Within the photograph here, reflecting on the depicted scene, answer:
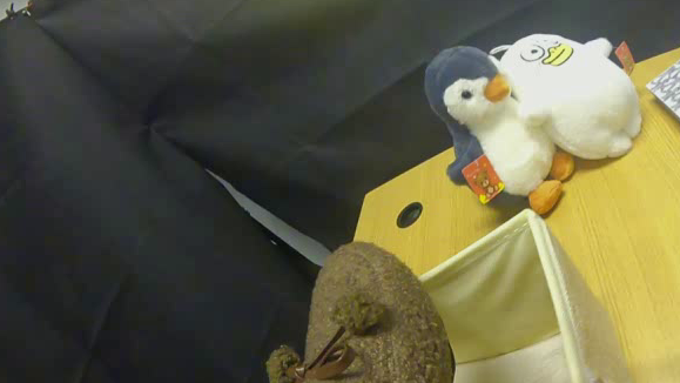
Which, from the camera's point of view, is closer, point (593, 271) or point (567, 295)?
point (567, 295)

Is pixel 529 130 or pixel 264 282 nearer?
pixel 529 130

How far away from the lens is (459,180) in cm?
42.9

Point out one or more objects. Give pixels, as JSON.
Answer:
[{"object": "open box", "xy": [561, 340]}]

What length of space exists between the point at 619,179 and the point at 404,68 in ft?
1.616

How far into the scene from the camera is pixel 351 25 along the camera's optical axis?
2.285ft

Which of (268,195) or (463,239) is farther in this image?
(268,195)

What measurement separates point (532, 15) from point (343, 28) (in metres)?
0.355

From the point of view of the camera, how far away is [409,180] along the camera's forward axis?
760mm

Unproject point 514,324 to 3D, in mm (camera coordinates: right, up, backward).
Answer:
(143, -125, -276)

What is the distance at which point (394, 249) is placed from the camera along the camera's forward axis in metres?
0.628

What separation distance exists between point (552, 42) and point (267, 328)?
86.0 cm

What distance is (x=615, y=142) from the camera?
1.203ft

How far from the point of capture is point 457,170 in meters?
0.423

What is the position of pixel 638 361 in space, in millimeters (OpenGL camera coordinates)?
(243, -154, -217)

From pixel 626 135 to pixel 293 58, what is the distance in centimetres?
63.5

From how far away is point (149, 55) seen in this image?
0.786 metres

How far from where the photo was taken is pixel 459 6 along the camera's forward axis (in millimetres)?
621
